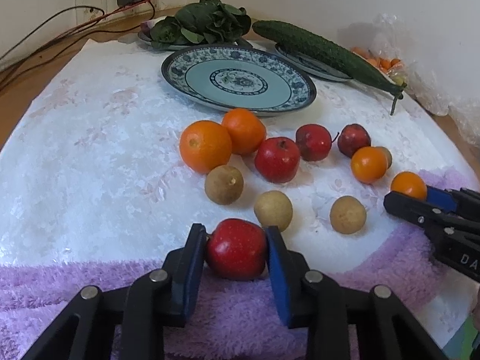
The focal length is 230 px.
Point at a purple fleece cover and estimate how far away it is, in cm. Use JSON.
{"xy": [235, 354], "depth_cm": 7.5}
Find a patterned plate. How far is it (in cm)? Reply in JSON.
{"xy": [218, 76], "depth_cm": 25.7}
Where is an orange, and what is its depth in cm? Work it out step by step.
Position in the image: (205, 143)
Edges: (182, 157), (228, 133)
Span in the image = sqrt((228 - 182)^2 + (157 - 133)^2) = 52 px
Real span: about 3.4 cm
Depth = focal length * real span / span in the image = 230 * 3.4 / 52 = 15.0 cm
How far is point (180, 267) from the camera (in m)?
0.08
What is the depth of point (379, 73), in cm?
29.7
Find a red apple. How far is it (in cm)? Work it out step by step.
Position in the image: (237, 248)
Edges: (206, 246), (266, 252)
Span in the image = sqrt((266 - 206)^2 + (252 - 246)^2) = 60 px
Real span: about 2.8 cm
Depth = focal length * real span / span in the image = 230 * 2.8 / 60 = 10.7 cm
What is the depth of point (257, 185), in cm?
16.2
